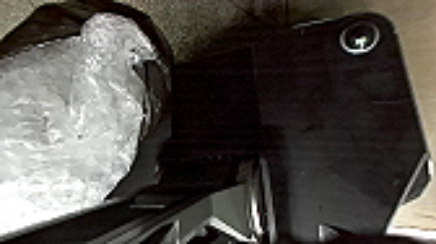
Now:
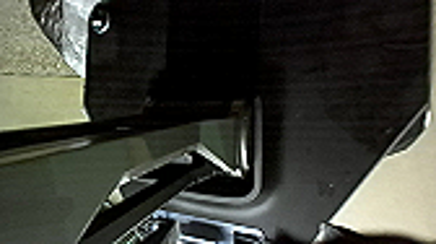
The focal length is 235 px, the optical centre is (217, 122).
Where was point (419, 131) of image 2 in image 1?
[426, 180]
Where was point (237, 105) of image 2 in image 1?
[244, 168]
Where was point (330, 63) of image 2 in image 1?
[326, 121]
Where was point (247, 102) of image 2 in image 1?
[255, 162]
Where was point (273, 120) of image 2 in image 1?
[280, 180]
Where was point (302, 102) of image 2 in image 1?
[305, 160]
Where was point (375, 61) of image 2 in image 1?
[366, 116]
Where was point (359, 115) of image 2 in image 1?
[363, 168]
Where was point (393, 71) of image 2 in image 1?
[385, 124]
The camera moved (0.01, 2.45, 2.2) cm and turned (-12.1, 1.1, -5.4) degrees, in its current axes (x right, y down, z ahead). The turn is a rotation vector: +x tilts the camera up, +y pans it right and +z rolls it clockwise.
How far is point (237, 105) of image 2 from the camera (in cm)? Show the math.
Match in image 1: (244, 168)
Lens distortion: small
Corrected for the turn = (244, 168) rotated by (12.1, -1.1, 5.4) degrees = (237, 120)
Parallax in y = 120 - 105 = 15 px
Pixels from centre = 120 - 122 = -2 px
Depth = (focal length * move down - pixels from centre * move ahead) / parallax = (235 * 2.45 - (-2) * 2.2) / 15 = (575.75 - (-4.4)) / 15 = 580.15 / 15 = 38.7 cm
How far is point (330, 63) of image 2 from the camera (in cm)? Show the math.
Match in image 1: (326, 121)
Lens distortion: small
Corrected for the turn = (326, 121) rotated by (12.1, -1.1, 5.4) degrees = (325, 81)
Parallax in y = 81 - 63 = 18 px
Pixels from centre = 81 - 122 = -41 px
Depth = (focal length * move down - pixels from centre * move ahead) / parallax = (235 * 2.45 - (-41) * 2.2) / 18 = (575.75 - (-90.2)) / 18 = 665.95 / 18 = 37.0 cm
